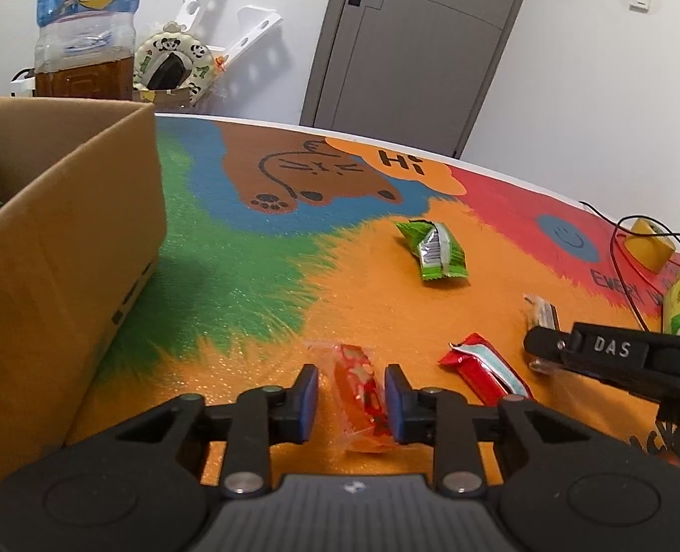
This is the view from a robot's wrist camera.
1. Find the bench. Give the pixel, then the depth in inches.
(x=267, y=271), 9 inches
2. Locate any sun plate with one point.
This photo doesn't show any sun plate.
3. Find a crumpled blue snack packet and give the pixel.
I can't see the crumpled blue snack packet here.
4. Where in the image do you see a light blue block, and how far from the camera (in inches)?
I can't find the light blue block in this picture.
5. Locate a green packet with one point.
(x=435, y=250)
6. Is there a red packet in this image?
Yes
